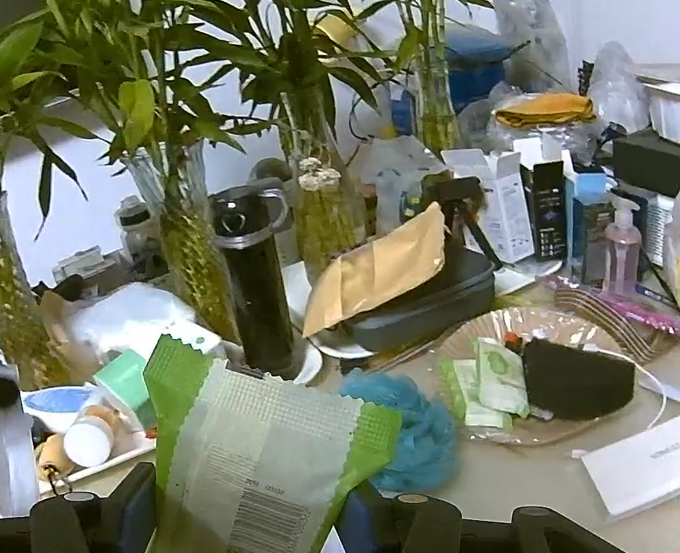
measured depth of the point at column 426, row 132 (cm) = 92.3
depth to the green snack packet at pixel column 261, row 480 (cm) = 11.0
range the point at column 426, row 132 to the green snack packet at pixel column 261, row 480 (cm) = 87.8
nearer to lens (the point at column 536, row 86 / the point at column 134, row 117) = point at column 134, row 117
sensor-to-point at column 425, row 338 distance (cm) = 69.7
